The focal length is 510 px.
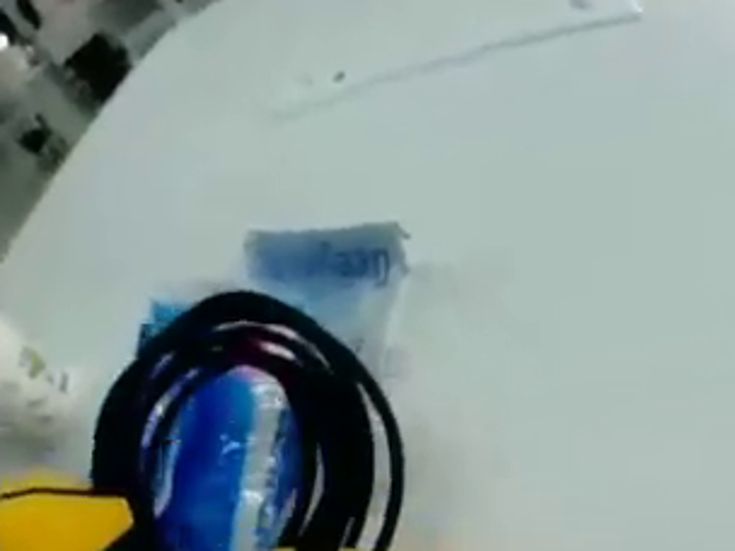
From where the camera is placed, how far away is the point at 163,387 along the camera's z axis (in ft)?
0.502

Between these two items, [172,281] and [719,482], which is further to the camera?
[172,281]

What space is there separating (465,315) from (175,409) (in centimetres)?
11.8

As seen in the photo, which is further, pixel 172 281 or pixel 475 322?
pixel 172 281

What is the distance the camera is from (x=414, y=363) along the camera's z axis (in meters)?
0.203

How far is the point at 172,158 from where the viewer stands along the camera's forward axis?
45.4 centimetres

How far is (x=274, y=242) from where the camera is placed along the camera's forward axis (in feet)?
0.822

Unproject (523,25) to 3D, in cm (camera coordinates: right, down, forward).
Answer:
(11.8, -18.2, 33.0)

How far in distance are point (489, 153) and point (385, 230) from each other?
8.8cm

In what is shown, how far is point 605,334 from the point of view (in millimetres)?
174

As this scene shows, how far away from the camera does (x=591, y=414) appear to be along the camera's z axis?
0.159 metres

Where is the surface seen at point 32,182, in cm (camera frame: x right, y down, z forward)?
(-262.3, -79.1, 339.4)

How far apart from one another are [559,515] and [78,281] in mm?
404

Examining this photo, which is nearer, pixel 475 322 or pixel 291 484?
pixel 291 484

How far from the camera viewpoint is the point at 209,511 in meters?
0.174

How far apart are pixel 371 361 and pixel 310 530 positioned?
0.283 ft

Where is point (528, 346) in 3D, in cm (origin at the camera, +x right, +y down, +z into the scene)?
(6.1, 2.6, 18.5)

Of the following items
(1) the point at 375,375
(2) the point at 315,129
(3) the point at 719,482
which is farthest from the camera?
(2) the point at 315,129

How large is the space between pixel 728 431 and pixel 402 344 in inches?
5.26

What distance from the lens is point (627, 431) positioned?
14.9 cm

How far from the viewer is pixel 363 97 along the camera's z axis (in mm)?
355

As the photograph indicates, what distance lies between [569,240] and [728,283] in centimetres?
7.2

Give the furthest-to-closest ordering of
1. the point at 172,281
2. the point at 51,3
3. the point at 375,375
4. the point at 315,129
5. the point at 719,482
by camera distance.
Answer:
the point at 51,3, the point at 315,129, the point at 172,281, the point at 375,375, the point at 719,482
